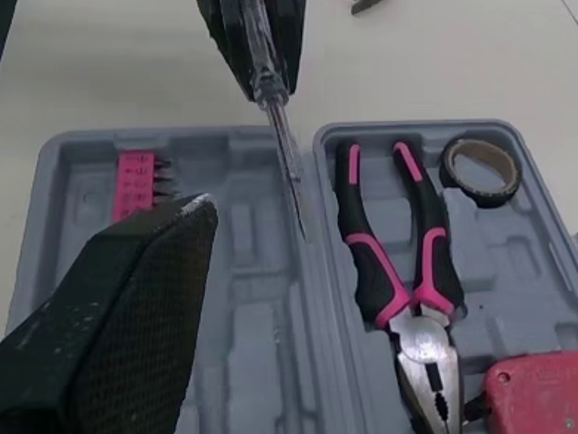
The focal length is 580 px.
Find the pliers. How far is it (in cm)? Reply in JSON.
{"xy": [416, 316], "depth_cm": 25.3}
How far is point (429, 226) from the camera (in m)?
0.277
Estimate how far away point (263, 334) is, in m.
0.235
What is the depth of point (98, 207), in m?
0.268
